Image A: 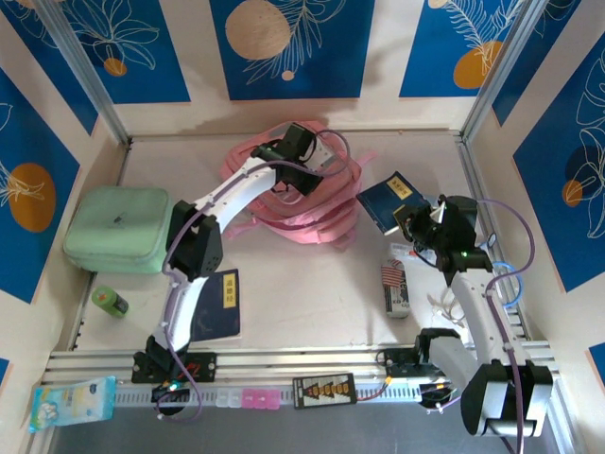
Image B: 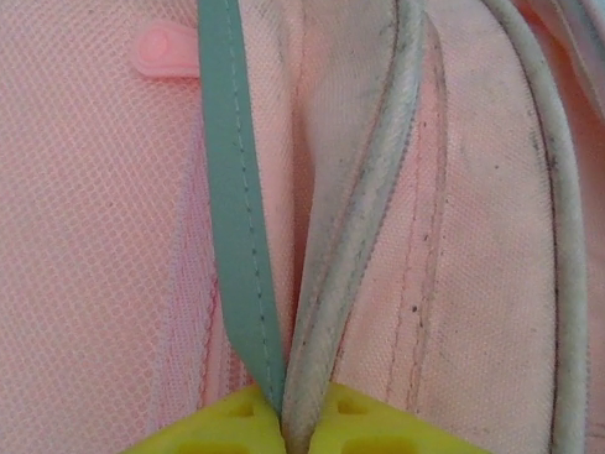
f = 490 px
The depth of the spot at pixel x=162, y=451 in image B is 6.7 centimeters.
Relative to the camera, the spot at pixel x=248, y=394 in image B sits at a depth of 8.6 centimeters.
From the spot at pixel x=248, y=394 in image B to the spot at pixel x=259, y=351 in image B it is 0.8 centimeters.
